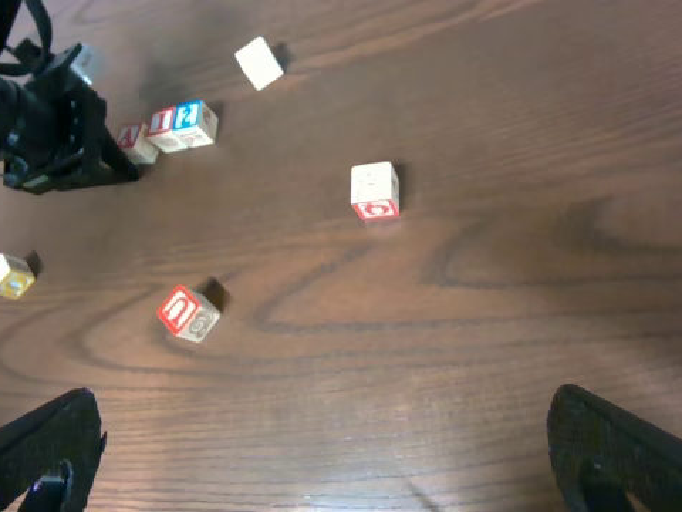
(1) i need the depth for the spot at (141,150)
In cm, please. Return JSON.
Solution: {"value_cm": 44.7}
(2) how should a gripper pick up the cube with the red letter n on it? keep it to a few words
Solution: gently pinch two opposite sides
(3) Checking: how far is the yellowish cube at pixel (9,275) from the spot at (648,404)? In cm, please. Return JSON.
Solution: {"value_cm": 53.0}
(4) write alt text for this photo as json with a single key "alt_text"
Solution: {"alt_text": "small letter and number blocks scattered on a brown wood-grain surface, with black gripper parts at the edges"}
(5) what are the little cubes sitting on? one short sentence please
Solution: they're on a dark brown surface with a wood grain pattern.
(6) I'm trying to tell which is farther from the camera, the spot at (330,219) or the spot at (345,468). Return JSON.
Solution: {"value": "spot at (330,219)"}
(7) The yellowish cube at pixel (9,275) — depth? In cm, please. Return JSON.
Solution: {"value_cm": 43.5}
